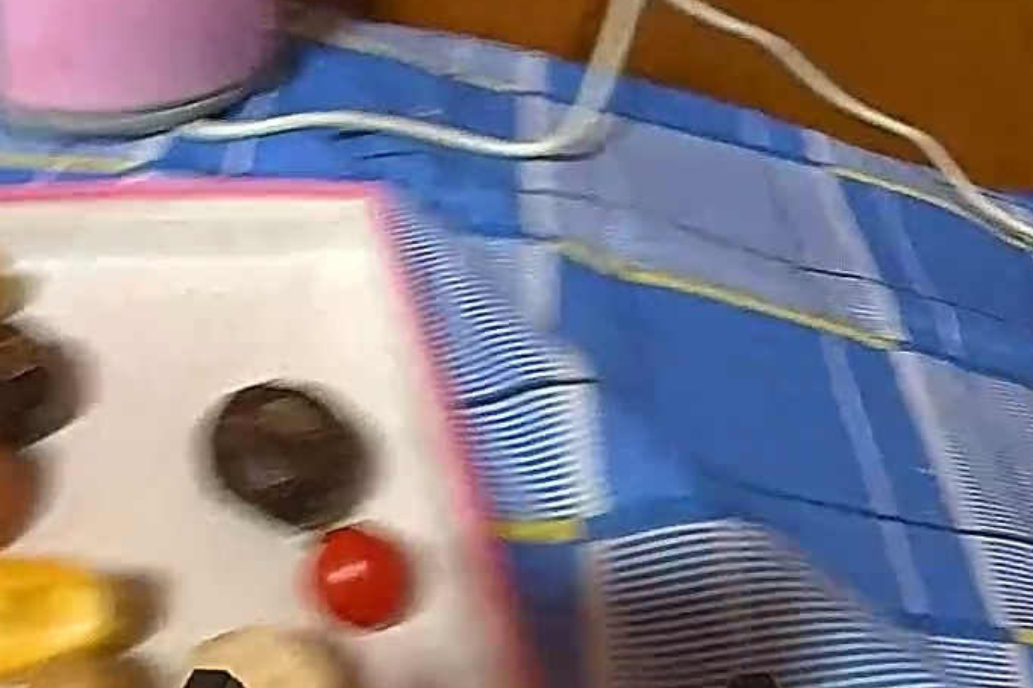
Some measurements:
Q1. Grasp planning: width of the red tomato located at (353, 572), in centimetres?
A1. About 2.4 cm

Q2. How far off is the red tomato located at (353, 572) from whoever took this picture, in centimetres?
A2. About 21.4 cm

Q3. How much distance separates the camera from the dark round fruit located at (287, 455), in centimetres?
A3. About 23.4 cm

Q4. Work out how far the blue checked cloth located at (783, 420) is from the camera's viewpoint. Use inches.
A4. About 13.2 in

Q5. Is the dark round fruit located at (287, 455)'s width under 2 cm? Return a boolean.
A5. False

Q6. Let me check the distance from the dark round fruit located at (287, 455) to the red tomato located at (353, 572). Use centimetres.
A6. About 3.9 cm

